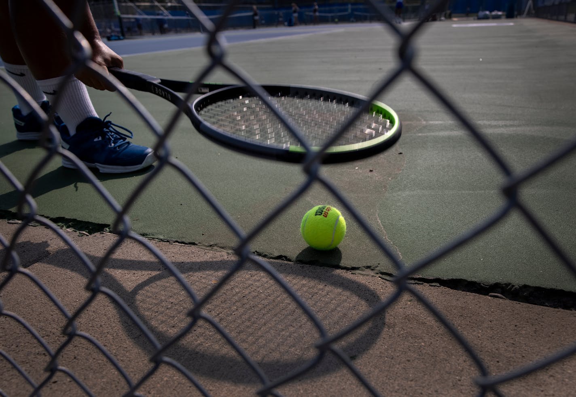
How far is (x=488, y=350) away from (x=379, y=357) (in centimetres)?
34

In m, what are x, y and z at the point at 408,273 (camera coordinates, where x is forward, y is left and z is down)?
(0.62, -0.18, 0.11)

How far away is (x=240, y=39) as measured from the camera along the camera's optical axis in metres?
16.4

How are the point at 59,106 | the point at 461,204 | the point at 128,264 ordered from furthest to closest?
the point at 59,106
the point at 461,204
the point at 128,264

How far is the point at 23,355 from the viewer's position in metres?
1.34

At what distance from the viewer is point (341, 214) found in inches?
77.0

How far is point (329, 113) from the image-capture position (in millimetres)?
3127

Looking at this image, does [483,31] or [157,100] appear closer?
[157,100]

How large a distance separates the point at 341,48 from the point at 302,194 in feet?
36.1

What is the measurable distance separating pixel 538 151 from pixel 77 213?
296 cm

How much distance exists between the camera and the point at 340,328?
141 cm

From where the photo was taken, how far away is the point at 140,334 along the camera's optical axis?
140cm

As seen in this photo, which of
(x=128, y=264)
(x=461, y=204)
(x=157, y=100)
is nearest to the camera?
(x=128, y=264)

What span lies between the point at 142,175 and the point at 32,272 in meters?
1.02

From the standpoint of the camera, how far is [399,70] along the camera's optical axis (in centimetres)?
52

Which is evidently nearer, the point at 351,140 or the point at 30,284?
the point at 30,284

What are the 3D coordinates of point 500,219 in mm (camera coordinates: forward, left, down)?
(538, -274, 27)

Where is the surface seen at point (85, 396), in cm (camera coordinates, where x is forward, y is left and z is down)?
(120, 59, 57)

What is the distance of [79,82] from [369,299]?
219cm

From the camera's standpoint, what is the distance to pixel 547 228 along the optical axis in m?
1.92

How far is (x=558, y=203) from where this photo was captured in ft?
6.96

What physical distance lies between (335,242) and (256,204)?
65cm

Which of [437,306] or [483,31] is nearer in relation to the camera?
[437,306]
